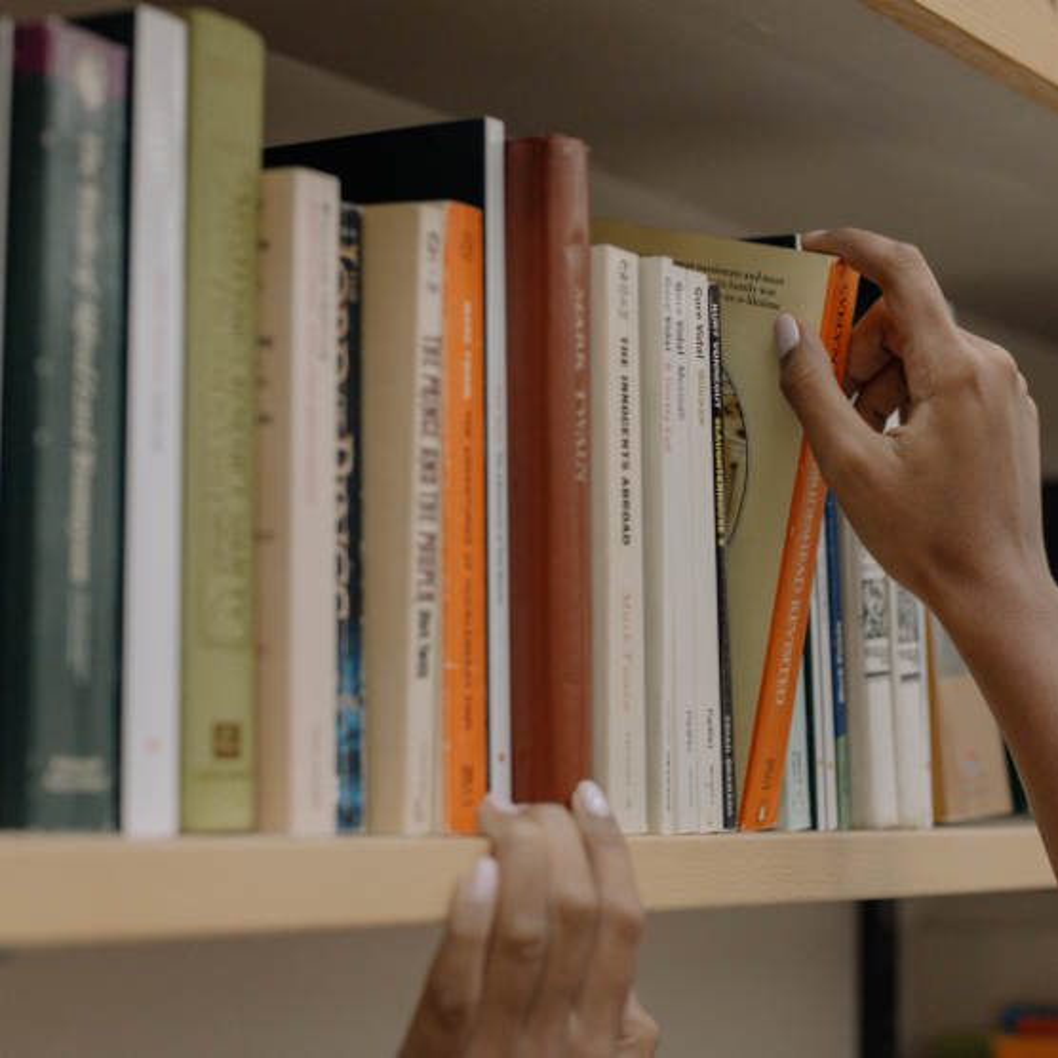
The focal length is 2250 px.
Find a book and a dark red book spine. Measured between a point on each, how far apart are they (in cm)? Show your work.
Book: at (219, 425), depth ≈ 66.3 cm
Dark red book spine: at (547, 467), depth ≈ 75.0 cm
Gap across the image ≈ 9.0 cm
Depth gap = 75.0 - 66.3 = 8.7 cm
Total distance = √(gap across the image² + depth gap²) = √(9.0² + 8.7²) = 12.5 cm
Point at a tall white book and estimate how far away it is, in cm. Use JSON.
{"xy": [297, 505], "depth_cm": 67.7}
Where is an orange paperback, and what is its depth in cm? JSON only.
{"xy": [465, 528], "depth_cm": 72.2}
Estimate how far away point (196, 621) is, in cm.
65.3
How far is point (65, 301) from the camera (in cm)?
62.9
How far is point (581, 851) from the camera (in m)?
0.718
